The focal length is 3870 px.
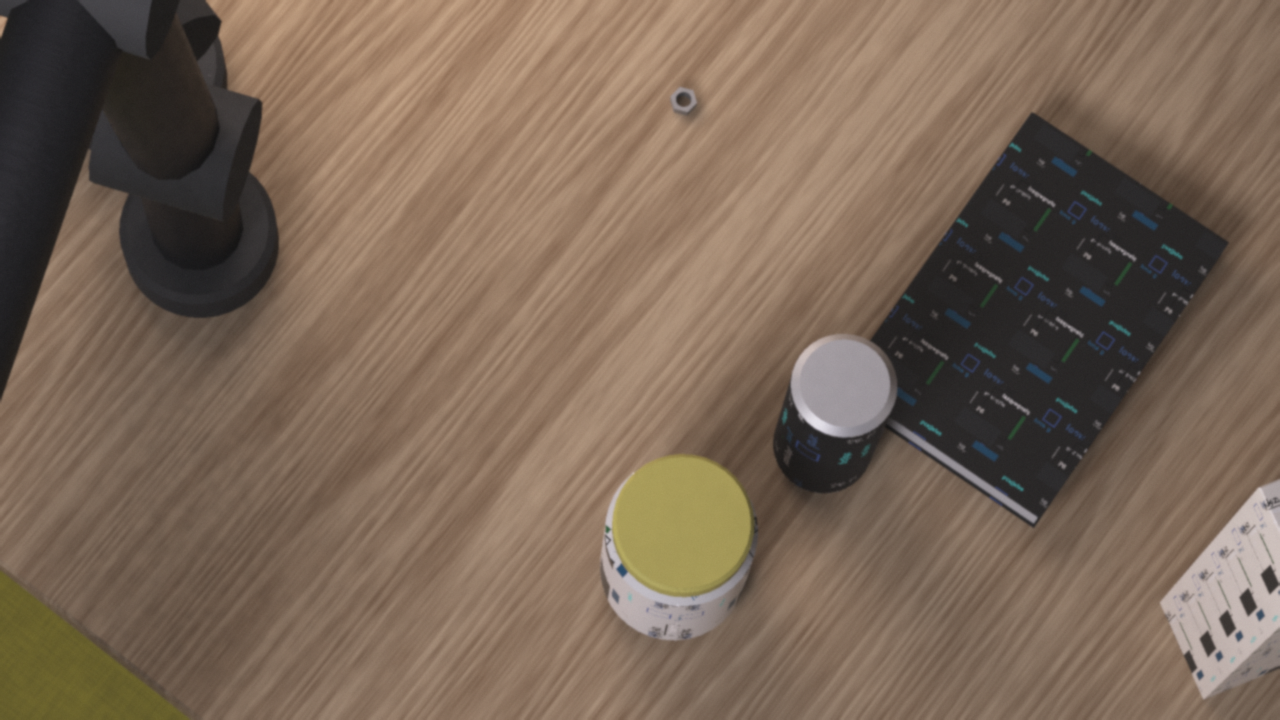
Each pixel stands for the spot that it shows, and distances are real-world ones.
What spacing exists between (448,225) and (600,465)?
0.155 metres

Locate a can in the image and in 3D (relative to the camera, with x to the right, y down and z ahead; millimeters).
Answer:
[834,413], at (96, 27, 1916)

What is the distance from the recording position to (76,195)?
6.788 ft

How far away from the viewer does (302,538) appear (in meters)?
2.026

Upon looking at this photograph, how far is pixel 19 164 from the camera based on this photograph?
153.9 cm

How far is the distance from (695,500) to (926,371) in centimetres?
18.2

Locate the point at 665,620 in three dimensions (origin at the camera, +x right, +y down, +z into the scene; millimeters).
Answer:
(13, 132, 1964)

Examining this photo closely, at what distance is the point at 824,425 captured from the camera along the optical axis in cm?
191.5

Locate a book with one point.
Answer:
(1038, 316)

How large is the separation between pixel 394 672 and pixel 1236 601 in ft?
1.440

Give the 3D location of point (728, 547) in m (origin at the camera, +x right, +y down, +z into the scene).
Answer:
(0.044, 0.093, 1.914)

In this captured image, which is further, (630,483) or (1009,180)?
(1009,180)

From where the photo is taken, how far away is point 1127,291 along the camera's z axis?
2.053 m

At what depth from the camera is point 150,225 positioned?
78.29 inches

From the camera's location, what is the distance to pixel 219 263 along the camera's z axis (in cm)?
202.4

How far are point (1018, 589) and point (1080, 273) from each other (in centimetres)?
17.2

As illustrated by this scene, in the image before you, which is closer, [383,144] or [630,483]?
[630,483]

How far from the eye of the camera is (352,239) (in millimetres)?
2069
